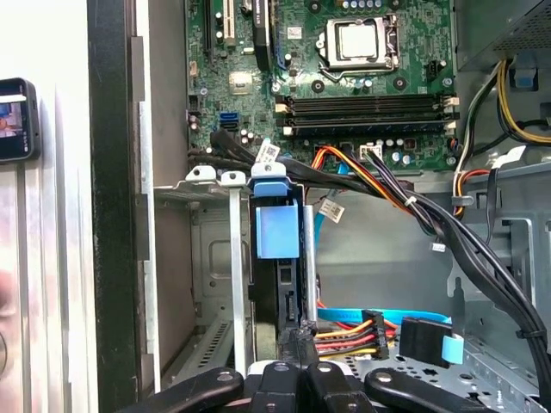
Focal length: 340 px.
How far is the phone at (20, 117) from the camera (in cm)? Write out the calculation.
True size ~ 7.9 cm
Edges: (20, 77), (20, 160)
Apparent size = 160 - 77 = 83 px
Depth = focal length * true size / apparent size = 340 * 7.9 / 83 = 32.4 cm
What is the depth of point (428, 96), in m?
0.303
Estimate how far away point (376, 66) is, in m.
0.308
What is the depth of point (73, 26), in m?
0.333
